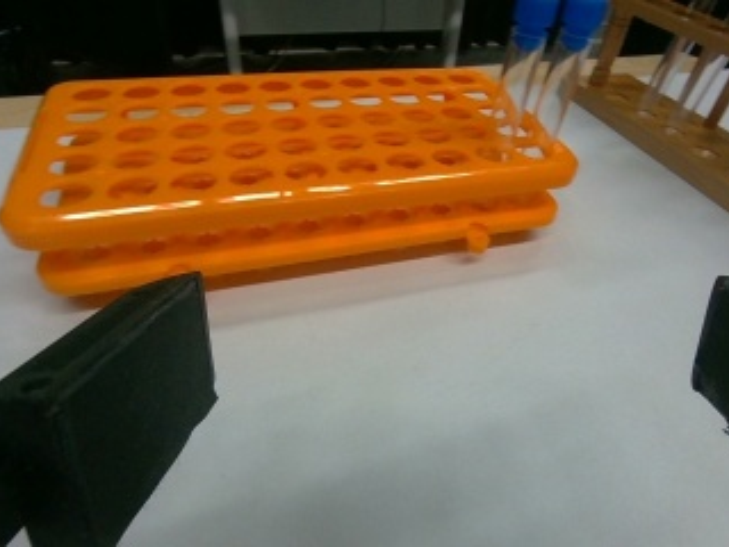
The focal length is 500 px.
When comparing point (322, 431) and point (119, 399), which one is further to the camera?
point (322, 431)

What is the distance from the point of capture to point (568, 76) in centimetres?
21.0

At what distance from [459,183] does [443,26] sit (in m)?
1.745

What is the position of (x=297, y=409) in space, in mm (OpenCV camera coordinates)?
(-24, 50, 185)

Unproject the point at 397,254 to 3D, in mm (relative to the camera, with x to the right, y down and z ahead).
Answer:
(17, -10, 251)

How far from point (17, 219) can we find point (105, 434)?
6.11 inches

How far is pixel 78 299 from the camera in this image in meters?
0.222

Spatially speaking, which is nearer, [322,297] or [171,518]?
[171,518]

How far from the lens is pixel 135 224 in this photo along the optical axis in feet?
0.633

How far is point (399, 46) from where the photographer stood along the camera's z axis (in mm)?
2186

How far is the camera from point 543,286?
0.238 metres

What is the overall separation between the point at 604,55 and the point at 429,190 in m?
0.268

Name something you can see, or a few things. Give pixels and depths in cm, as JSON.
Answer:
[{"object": "orange rack", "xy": [290, 172], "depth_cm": 21.8}]

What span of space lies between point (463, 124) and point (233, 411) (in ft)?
0.581

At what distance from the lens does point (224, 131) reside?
0.793 feet

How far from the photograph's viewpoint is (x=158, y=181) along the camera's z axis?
0.205 m

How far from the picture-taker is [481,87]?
11.58 inches

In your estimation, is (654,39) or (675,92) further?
(654,39)
